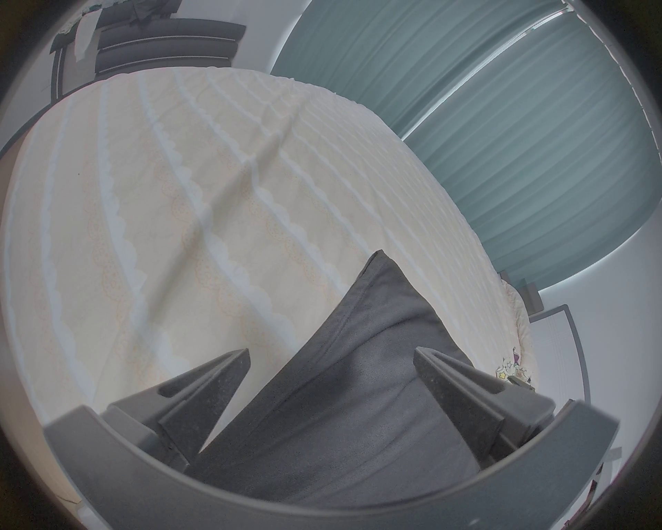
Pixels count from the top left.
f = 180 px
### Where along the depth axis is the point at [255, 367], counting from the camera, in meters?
Roughly 0.114 meters.

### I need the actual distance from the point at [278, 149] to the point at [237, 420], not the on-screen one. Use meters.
The distance is about 0.305 meters.

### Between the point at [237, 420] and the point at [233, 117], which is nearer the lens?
It looks like the point at [237, 420] is nearer.

